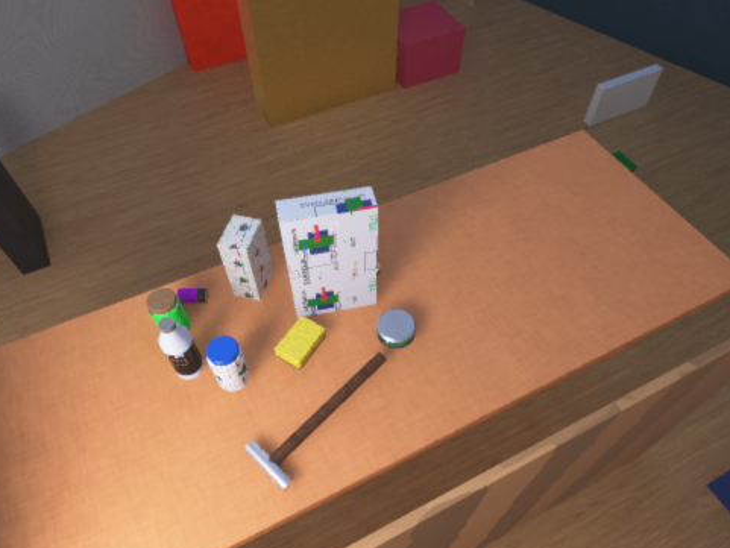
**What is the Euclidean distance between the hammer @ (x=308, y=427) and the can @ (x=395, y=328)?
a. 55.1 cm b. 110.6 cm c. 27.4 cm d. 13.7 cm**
c.

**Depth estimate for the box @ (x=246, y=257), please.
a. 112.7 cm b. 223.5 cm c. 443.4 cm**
a.

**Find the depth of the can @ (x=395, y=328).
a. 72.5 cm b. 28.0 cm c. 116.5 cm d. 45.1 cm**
c.

